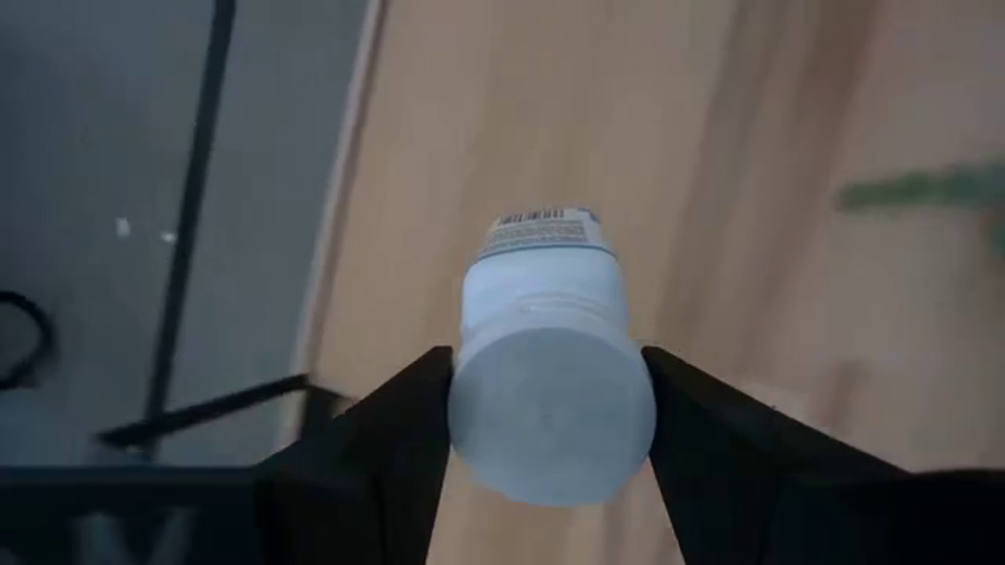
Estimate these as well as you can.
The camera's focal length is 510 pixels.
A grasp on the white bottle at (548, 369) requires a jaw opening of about 0.033 metres.
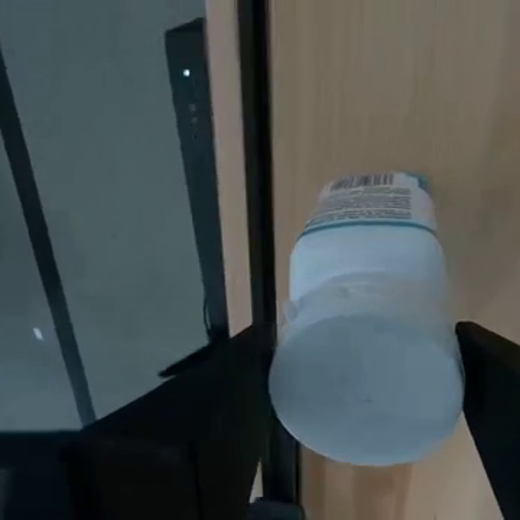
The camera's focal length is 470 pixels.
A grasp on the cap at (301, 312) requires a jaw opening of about 0.036 metres.
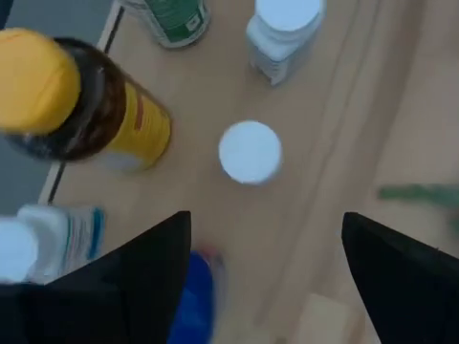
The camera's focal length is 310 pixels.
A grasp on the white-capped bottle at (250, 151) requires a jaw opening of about 0.038 metres.
